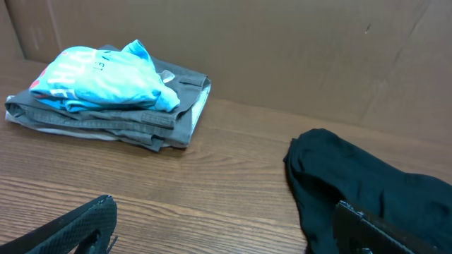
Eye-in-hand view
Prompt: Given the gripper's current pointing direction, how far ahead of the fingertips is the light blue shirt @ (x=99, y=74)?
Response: Approximately 27.3 cm

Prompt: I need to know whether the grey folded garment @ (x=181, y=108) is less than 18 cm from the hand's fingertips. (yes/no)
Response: No

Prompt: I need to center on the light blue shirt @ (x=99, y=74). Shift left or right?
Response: Left

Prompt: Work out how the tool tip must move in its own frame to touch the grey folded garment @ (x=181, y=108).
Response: Left by 7.3 cm, down by 6.3 cm, forward by 27.6 cm

